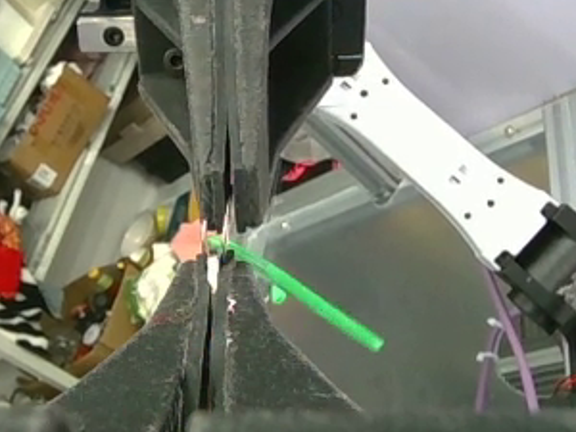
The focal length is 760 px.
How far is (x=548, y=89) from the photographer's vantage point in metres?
0.82

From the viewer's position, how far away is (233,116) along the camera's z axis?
5.39 inches

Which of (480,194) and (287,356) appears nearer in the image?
(287,356)

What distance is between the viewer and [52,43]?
250.9 centimetres

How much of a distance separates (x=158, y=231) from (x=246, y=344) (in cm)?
263.4

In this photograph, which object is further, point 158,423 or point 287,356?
point 287,356

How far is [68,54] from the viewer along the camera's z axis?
103.91 inches

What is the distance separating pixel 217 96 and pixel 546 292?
1.483 ft

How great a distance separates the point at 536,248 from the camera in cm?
54.7

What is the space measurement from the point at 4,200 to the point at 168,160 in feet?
2.91

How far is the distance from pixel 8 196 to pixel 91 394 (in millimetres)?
2302

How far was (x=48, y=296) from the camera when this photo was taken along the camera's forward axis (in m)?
2.19

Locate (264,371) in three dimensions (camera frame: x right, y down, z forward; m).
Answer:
(-0.003, 0.018, 0.089)

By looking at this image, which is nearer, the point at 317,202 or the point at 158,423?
the point at 158,423

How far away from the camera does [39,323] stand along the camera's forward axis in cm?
208.0

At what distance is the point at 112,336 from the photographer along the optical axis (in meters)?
2.12

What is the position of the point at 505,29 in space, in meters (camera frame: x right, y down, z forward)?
(0.221, -0.189, 0.766)

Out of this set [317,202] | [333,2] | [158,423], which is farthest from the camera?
[317,202]

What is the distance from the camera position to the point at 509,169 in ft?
2.70

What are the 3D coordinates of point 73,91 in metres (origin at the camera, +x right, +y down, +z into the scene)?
(-0.717, -0.417, 2.471)

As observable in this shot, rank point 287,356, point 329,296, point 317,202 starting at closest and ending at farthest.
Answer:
point 287,356 → point 329,296 → point 317,202

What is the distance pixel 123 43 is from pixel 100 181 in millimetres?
2638
